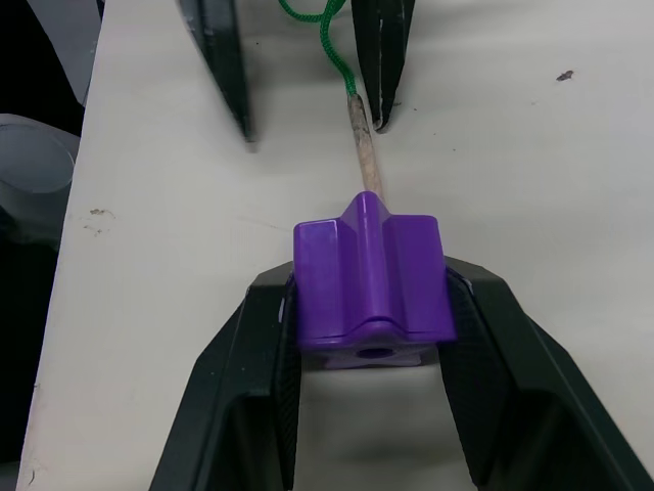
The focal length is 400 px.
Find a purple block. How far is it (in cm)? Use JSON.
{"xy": [373, 302], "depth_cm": 7.0}
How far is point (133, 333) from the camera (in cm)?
9.6
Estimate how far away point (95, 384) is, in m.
0.090
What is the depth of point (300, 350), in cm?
7.8
